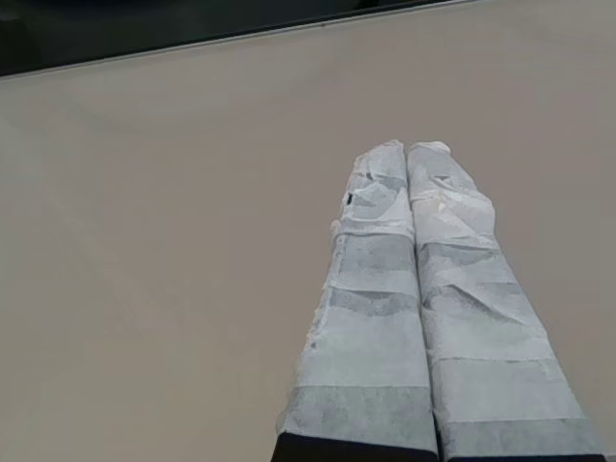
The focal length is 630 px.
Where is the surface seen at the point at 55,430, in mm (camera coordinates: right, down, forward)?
(-99, 78, 258)

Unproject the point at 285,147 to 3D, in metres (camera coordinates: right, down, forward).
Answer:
(-0.011, -0.043, 0.324)

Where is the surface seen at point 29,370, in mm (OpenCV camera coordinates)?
(-118, 59, 278)

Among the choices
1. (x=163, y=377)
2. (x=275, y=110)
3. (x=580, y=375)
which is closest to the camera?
(x=580, y=375)

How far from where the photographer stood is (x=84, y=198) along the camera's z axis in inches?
13.22

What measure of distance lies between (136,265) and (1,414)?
0.263 ft

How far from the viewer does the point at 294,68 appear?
362 mm

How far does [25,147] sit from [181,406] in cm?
20.3

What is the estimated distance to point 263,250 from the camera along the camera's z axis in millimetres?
287

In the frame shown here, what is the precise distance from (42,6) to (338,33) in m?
0.238

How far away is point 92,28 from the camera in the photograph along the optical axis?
1.423 feet

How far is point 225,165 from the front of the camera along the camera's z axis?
32.6 centimetres

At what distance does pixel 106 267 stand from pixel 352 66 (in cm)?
17.0

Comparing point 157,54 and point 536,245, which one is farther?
point 157,54

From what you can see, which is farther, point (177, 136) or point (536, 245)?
point (177, 136)

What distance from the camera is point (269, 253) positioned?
28.6 centimetres

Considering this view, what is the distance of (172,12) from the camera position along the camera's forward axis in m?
0.422

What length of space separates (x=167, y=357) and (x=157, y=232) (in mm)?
68

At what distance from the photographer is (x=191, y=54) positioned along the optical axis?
0.391 m

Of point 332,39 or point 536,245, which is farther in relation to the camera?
point 332,39

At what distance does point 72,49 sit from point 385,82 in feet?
0.721

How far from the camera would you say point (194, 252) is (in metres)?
0.296

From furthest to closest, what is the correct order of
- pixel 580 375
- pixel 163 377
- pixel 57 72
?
pixel 57 72, pixel 163 377, pixel 580 375
